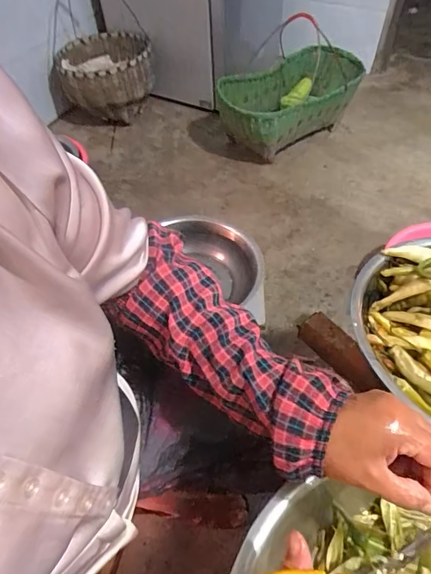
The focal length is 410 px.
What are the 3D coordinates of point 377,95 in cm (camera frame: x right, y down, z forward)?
(71.7, -84.9, 180.6)

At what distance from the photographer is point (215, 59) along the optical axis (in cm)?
146.9

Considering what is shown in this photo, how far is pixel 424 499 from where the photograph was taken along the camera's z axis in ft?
1.021

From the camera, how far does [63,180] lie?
0.825 feet

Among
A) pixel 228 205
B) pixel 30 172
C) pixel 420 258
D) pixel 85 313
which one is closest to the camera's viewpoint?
pixel 30 172

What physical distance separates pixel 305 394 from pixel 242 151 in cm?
134.5

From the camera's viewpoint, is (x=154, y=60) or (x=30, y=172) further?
(x=154, y=60)

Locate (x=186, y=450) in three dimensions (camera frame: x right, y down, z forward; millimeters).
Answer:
(-33, 186, 476)

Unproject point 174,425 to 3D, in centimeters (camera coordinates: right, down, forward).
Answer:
(-4.7, 15.7, 47.2)

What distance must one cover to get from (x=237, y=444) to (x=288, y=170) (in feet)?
3.762

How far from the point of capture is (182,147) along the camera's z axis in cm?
153.7

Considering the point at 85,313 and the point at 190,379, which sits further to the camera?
the point at 190,379

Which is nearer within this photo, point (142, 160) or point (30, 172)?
point (30, 172)

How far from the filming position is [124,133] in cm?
166.9

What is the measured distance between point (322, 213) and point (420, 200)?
33.7cm

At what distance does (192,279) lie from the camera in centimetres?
39.4

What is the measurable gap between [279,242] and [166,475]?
34.04 inches

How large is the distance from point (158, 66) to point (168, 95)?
0.147 metres

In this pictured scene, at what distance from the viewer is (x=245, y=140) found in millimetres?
1509

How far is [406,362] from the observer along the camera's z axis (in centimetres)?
48.0

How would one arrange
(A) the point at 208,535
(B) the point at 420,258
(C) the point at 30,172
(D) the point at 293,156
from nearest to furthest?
(C) the point at 30,172 → (B) the point at 420,258 → (A) the point at 208,535 → (D) the point at 293,156

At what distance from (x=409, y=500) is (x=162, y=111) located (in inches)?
69.31

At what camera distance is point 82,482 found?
29.8cm
